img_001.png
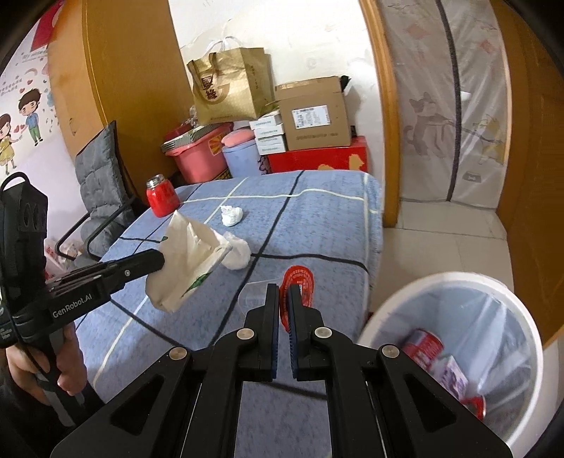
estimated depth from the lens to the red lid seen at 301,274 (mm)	135
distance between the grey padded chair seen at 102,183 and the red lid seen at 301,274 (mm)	786
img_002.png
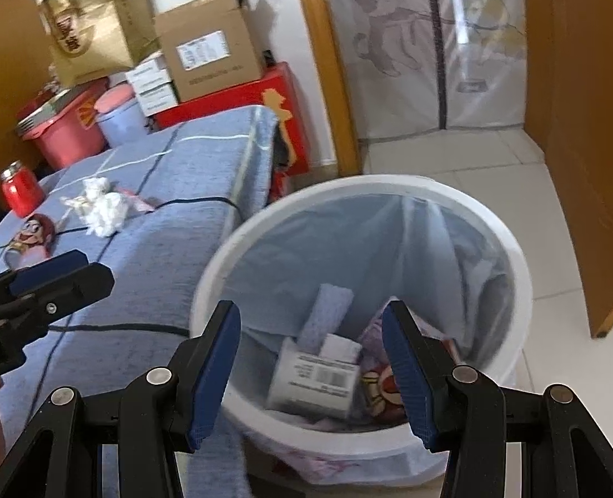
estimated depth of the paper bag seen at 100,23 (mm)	635
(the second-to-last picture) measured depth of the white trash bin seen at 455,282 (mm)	191
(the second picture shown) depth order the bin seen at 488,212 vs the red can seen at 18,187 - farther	red can
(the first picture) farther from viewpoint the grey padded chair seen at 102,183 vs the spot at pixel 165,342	grey padded chair seen at 102,183
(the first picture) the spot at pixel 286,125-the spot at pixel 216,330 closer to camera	spot at pixel 216,330
